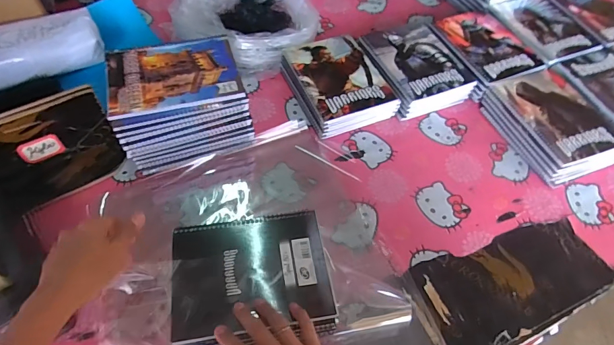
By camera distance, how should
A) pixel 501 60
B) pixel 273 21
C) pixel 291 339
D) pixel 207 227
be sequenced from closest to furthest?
pixel 291 339, pixel 207 227, pixel 501 60, pixel 273 21

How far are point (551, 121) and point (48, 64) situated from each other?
3.044ft

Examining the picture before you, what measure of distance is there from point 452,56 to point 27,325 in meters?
0.796

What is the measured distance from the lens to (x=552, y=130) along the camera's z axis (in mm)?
681

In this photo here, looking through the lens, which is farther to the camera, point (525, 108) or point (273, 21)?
point (273, 21)

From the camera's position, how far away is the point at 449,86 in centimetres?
73.1

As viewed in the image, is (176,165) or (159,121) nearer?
(159,121)

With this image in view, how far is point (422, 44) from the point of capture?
0.800m

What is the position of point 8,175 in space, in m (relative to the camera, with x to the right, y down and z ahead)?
(-0.471, 0.005, 0.601)

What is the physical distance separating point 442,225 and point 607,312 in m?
1.336

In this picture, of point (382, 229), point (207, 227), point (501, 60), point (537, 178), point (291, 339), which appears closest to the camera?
point (291, 339)

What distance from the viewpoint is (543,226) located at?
633 millimetres

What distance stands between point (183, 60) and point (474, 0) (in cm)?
71.6

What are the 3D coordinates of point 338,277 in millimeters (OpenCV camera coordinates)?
(46, 155, 564)

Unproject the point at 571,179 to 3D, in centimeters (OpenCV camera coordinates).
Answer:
(46.8, 1.2, 67.4)

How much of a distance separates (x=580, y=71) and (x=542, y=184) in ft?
0.917

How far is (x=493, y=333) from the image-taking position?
21.00 inches

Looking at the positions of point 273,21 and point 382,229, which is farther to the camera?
point 273,21

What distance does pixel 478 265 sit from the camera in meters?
0.588

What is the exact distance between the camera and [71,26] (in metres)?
0.734

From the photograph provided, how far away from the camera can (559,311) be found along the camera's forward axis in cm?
55.1

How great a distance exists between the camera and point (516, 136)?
0.713 m

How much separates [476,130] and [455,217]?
208mm
